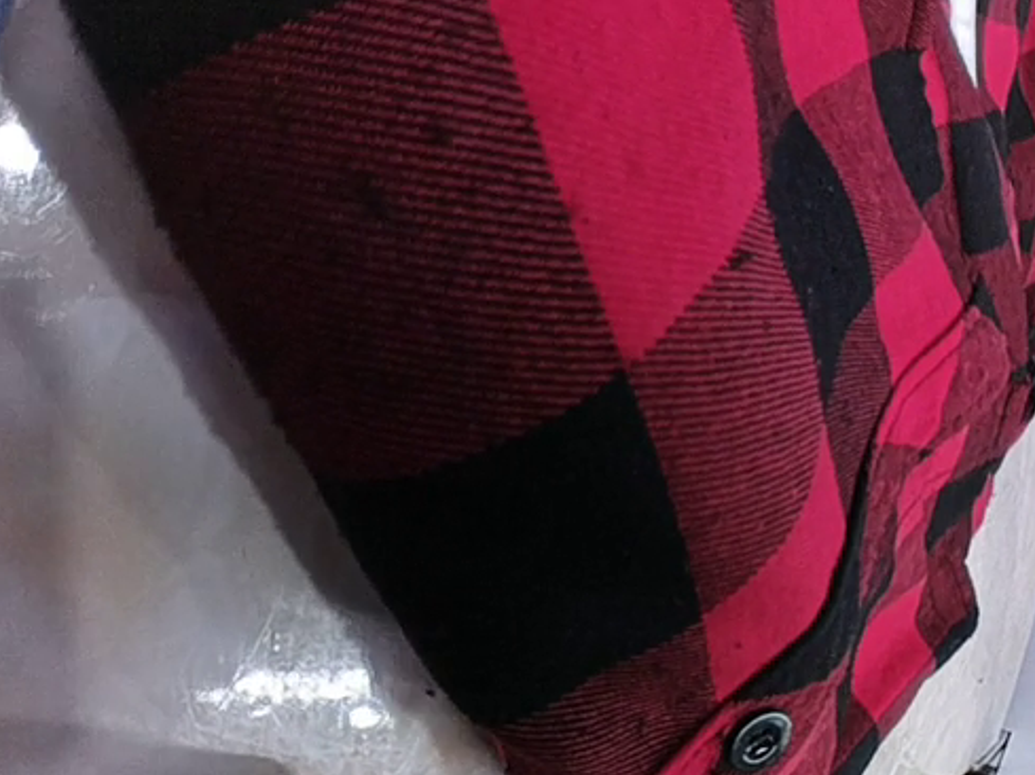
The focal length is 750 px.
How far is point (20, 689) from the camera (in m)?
0.06
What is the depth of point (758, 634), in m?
0.10
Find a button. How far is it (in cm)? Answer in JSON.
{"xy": [756, 744], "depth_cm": 11.1}
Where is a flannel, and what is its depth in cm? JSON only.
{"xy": [629, 276], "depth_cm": 6.9}
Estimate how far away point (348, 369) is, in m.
0.07
